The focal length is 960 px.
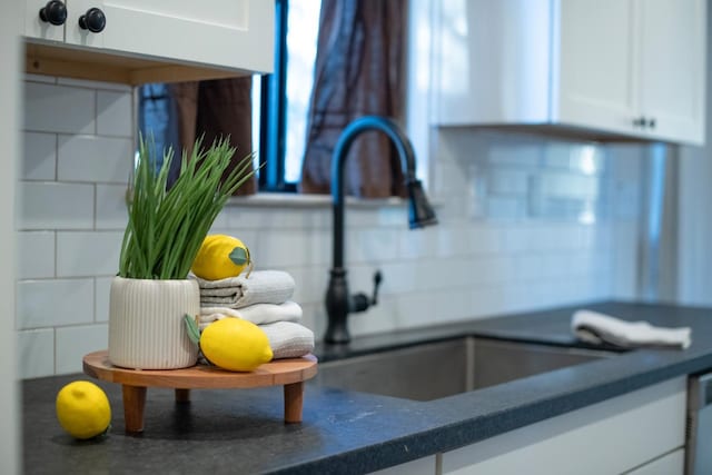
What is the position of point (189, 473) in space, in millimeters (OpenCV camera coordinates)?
(-195, 277, 1121)

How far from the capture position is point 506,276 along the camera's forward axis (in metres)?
3.03

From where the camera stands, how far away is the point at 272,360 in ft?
4.49

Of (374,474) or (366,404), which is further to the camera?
(366,404)

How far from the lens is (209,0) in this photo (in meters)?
1.54

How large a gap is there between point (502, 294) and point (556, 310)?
0.92ft

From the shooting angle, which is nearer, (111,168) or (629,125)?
(111,168)

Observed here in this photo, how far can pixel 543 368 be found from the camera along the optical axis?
2.46 m

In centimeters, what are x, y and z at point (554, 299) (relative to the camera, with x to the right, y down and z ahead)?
(68, 21, 329)

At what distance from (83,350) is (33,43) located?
0.62 m

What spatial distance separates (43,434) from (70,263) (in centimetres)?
52

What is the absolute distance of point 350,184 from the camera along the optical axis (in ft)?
8.05

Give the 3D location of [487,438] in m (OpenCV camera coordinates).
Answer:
(0.21, 0.32, 1.51)

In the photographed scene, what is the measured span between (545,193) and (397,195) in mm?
840

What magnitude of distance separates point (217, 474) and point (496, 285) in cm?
198

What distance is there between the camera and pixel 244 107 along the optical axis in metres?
2.04

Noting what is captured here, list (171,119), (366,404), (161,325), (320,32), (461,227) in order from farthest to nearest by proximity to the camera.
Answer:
(461,227)
(320,32)
(171,119)
(366,404)
(161,325)

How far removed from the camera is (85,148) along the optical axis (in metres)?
1.77

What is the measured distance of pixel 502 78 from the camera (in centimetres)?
258

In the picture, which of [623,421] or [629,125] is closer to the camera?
[623,421]

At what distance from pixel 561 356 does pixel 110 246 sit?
1.21 meters

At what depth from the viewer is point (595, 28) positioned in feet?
8.70

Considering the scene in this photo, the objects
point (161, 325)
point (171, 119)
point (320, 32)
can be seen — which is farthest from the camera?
point (320, 32)
